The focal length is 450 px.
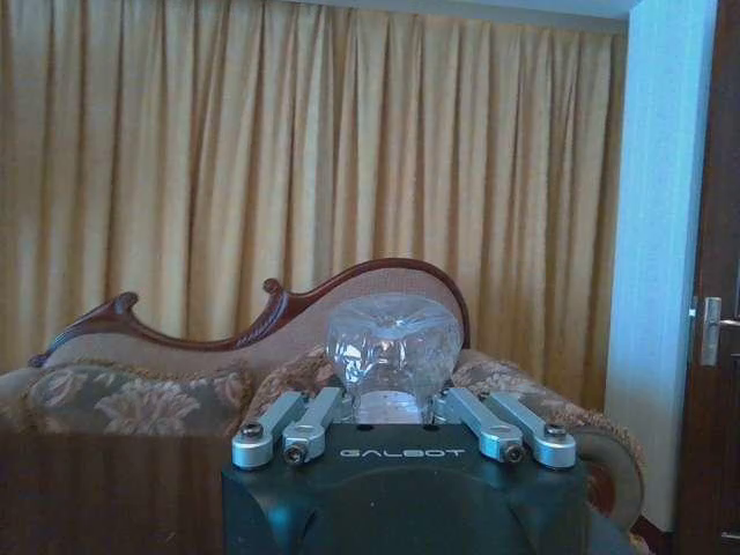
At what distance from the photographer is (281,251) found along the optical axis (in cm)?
229.0

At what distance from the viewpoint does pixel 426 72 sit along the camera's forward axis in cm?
237.4

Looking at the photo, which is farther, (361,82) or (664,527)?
(361,82)

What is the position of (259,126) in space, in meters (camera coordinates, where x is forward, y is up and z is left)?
(2.285, 0.779, 0.533)

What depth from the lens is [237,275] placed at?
7.536 feet

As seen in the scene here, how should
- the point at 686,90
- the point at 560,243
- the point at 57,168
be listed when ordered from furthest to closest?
the point at 560,243 → the point at 57,168 → the point at 686,90

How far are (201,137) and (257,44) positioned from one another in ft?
1.782

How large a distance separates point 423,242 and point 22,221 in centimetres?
199.6

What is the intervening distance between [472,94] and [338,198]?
2.966ft

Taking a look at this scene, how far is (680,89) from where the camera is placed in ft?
5.590

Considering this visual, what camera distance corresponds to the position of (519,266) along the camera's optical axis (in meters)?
2.471

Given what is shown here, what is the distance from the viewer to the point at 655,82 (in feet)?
6.051

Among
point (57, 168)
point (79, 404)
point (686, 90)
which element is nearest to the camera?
point (79, 404)

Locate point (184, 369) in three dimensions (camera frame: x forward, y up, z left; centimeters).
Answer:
(166.8, -33.0, 66.7)

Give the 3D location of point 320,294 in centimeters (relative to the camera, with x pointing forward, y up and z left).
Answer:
(182.9, -5.6, 17.7)

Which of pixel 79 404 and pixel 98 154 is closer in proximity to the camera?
pixel 79 404

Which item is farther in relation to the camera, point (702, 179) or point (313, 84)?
point (313, 84)

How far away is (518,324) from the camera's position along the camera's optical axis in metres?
2.468

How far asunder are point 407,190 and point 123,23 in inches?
63.79

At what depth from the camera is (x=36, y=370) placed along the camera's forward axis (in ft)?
5.462

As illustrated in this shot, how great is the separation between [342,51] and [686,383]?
2.125 meters

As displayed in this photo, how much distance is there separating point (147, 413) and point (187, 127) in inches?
55.93

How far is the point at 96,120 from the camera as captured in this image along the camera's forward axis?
86.65 inches
